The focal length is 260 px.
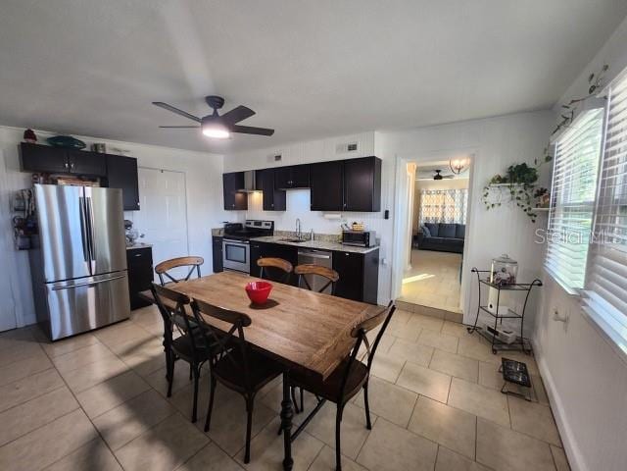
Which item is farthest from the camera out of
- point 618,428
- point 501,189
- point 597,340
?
point 501,189

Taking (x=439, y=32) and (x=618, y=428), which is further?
(x=439, y=32)

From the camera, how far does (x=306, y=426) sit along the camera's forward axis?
6.03ft

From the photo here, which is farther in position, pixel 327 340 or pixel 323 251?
pixel 323 251

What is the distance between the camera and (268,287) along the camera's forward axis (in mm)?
2020

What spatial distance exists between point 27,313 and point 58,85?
9.86 feet

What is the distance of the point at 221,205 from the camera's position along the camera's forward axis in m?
5.52

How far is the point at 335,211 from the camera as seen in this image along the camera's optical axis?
13.6 feet

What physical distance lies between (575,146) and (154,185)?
5341 millimetres

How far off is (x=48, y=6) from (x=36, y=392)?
2.75m

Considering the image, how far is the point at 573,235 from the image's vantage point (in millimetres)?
1972

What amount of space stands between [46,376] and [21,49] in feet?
8.52

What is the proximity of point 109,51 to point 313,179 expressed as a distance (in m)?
2.79

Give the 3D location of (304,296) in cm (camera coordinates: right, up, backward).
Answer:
(-8, -51, -217)

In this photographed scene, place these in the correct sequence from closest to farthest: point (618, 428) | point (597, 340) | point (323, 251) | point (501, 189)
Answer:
1. point (618, 428)
2. point (597, 340)
3. point (501, 189)
4. point (323, 251)

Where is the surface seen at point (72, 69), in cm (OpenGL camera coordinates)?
(-178, 123, -194)

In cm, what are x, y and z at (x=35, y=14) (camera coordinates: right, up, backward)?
(-147, 117, -139)

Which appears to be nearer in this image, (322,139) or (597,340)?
(597,340)

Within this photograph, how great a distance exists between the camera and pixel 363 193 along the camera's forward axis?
368 centimetres

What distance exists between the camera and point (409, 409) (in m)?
1.98

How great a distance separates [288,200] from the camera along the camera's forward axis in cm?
482

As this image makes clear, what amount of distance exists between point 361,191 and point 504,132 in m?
1.73

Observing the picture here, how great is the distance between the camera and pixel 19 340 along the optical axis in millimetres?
2996
